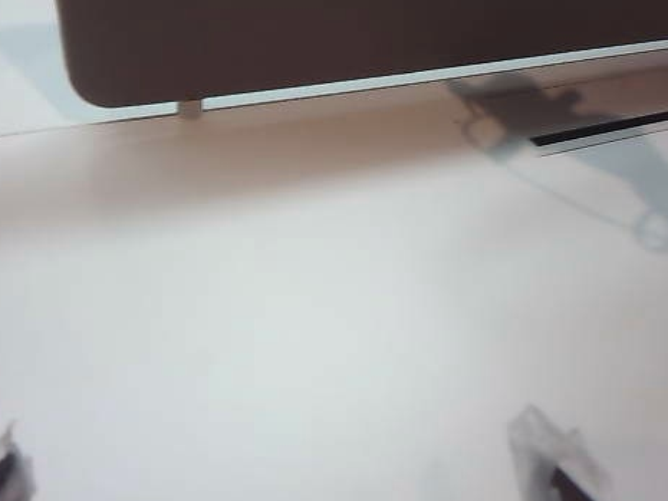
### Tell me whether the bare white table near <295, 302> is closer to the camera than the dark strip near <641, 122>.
Yep.

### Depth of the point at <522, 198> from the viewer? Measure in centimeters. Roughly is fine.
Somewhere near 59 centimeters.

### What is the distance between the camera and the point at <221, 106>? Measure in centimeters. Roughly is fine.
Close to 62 centimeters.

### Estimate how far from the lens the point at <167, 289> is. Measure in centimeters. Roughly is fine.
About 45 centimeters from the camera.

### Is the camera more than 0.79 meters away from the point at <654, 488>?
Nope.

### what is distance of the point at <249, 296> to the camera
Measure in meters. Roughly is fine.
That's 0.46 meters.

